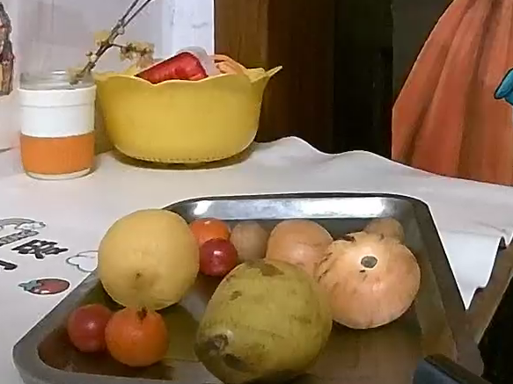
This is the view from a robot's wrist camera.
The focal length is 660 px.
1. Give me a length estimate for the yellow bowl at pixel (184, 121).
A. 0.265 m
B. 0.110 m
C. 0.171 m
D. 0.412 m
C. 0.171 m
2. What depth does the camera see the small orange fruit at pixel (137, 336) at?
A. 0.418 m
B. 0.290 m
B. 0.290 m
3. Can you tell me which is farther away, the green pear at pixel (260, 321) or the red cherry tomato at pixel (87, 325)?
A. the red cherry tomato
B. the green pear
A. the red cherry tomato
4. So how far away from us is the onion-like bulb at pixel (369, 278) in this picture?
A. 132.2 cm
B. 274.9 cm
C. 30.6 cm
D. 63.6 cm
C. 30.6 cm
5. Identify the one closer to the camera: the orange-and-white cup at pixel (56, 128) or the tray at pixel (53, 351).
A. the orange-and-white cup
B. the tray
B. the tray
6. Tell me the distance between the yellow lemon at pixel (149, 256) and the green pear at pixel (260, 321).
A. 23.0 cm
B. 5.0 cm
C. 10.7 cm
C. 10.7 cm
